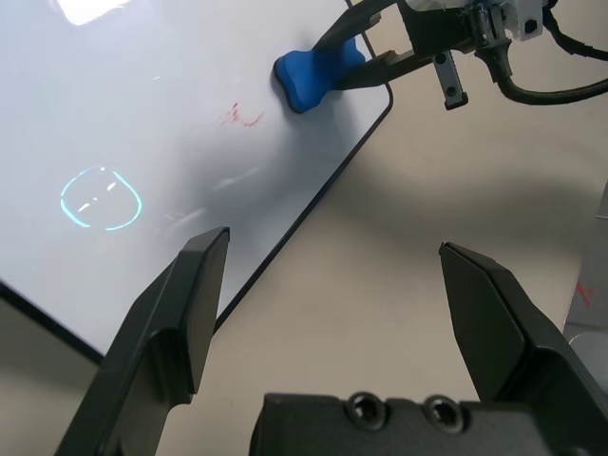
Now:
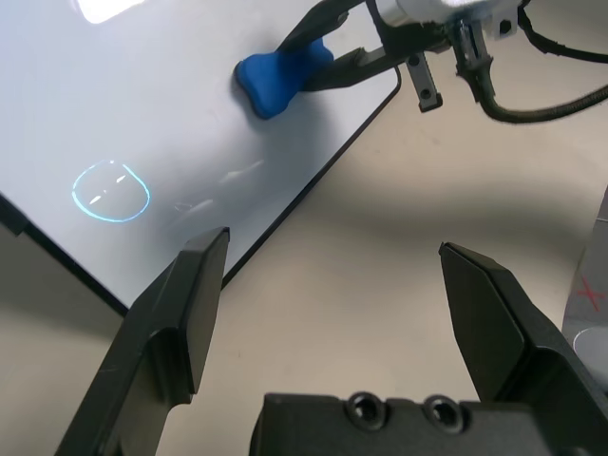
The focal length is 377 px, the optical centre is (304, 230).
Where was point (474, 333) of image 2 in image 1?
on the gripper
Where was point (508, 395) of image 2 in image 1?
on the gripper
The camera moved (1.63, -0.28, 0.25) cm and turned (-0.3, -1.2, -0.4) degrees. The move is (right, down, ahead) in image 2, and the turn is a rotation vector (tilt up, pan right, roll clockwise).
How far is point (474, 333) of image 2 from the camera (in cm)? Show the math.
Match in image 1: it moves with the camera, so can't triangulate
Depth ~ 10.0 cm
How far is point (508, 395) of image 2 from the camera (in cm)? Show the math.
Match in image 1: it moves with the camera, so can't triangulate
Depth ~ 8.6 cm
